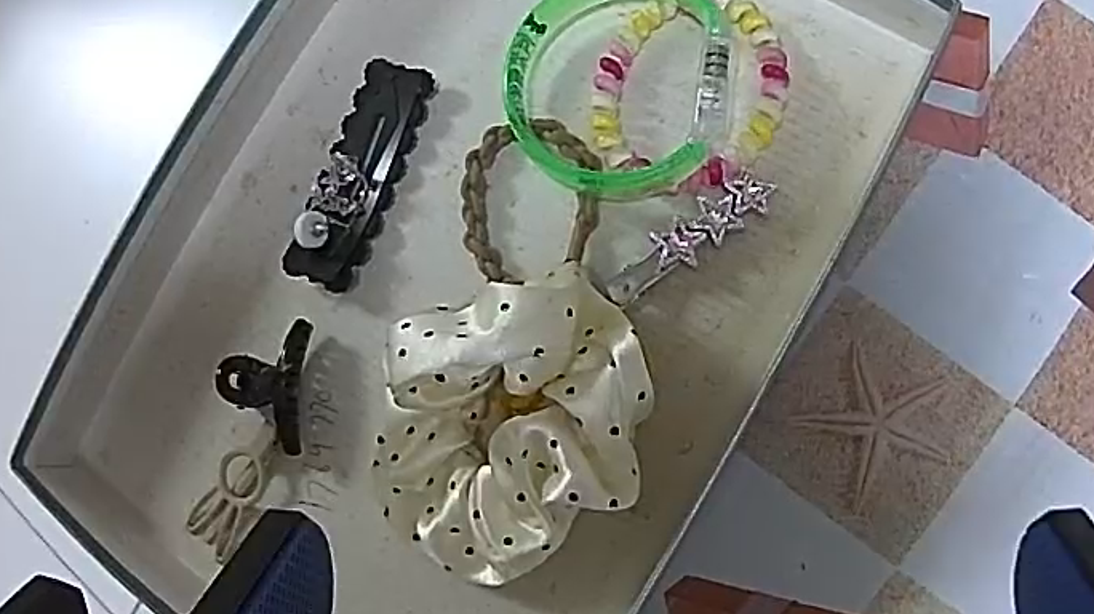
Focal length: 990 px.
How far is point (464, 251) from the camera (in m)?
0.316
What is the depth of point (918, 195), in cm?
31.1
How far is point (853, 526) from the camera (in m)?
0.294
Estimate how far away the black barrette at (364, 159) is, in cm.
33.7
